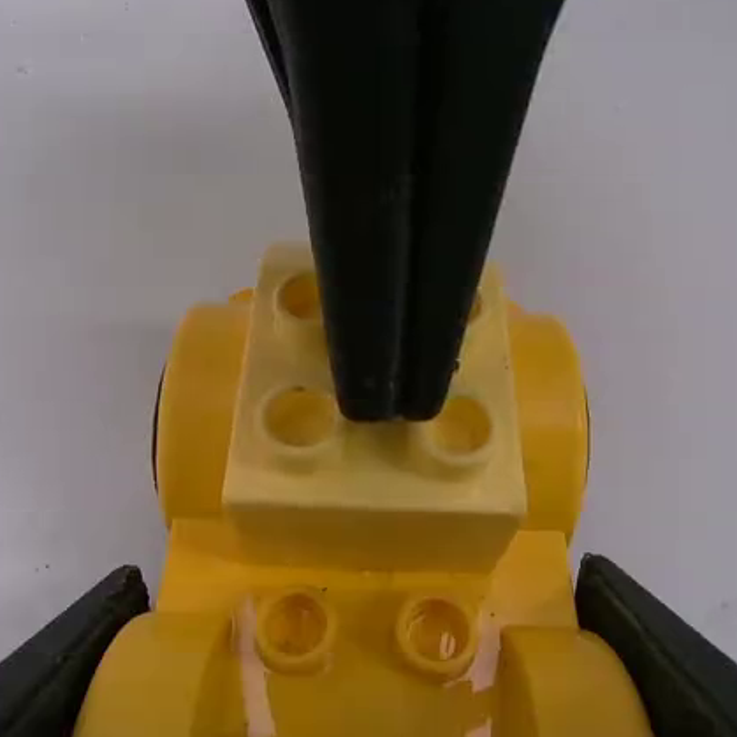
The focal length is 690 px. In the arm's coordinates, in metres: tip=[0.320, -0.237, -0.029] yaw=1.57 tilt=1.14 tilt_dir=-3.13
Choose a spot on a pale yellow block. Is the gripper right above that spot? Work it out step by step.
Pale yellow block: pixel (375, 526)
Where the gripper would land: (360, 598)
Offset right in the picture ≈ 0.003 m
Offset up in the picture ≈ 0.000 m
Picture right, in the arm's axes = (cos(yaw), sin(yaw)) = (cos(1.57), sin(1.57)) = (0.001, 1.000)
Picture up, in the arm's axes = (-sin(yaw), cos(yaw)) = (-1.000, 0.001)
Move = offset right * picture right + offset up * picture up = 0.003 * (0.001, 1.000) + 0.000 * (-1.000, 0.001) = (0.000, 0.003) m
Target = tip + move = (0.320, -0.237) + (0.000, 0.003) = (0.320, -0.234) m
Length of the move = sqrt(0.000^2 + 0.003^2) = 0.003 m
Lined up (within 0.02 m)? 0.003 < 0.02, so yes
